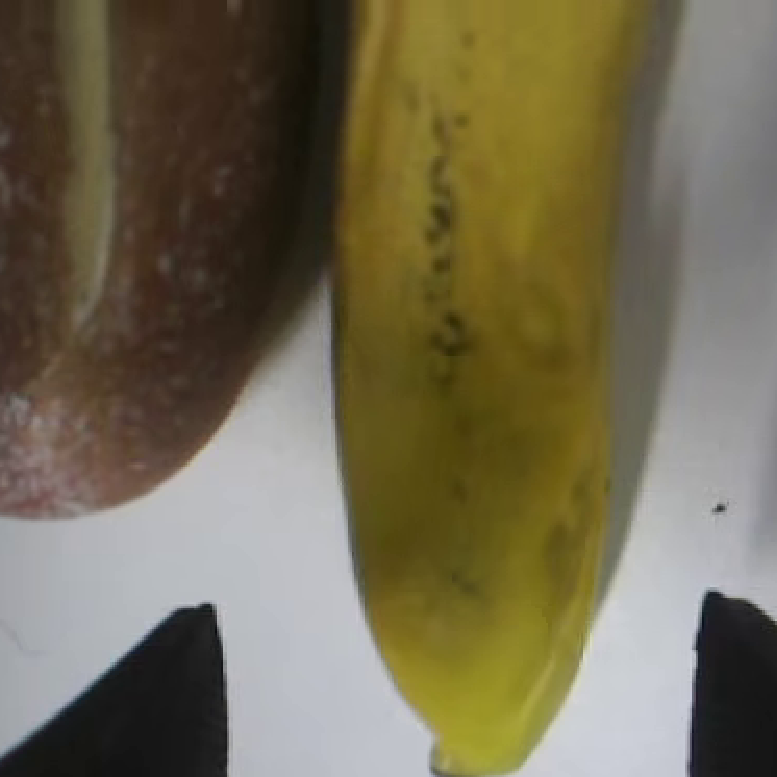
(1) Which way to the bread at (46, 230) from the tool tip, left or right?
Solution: left
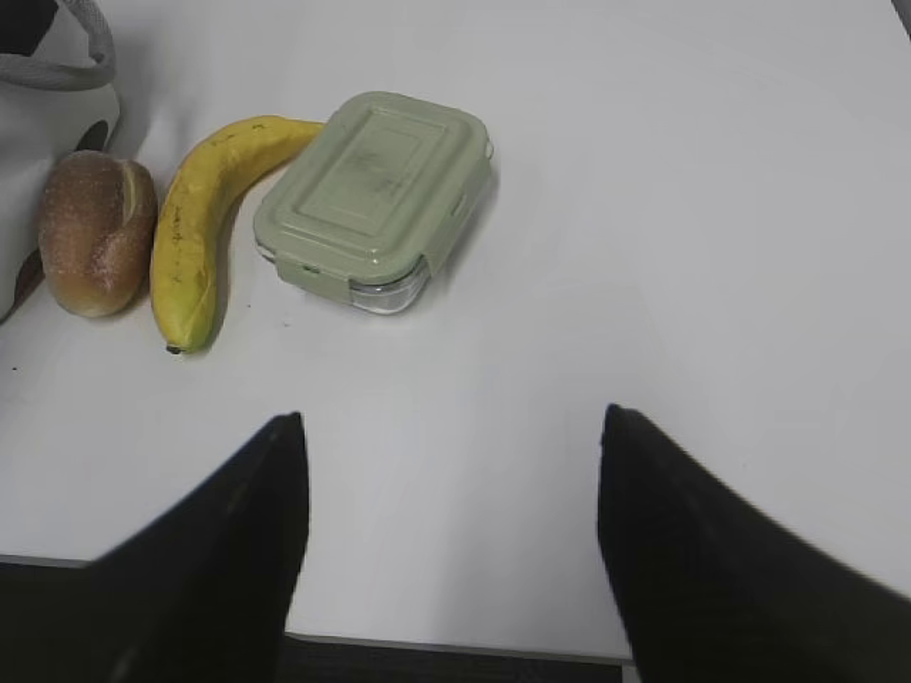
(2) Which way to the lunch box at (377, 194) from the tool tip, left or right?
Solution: left
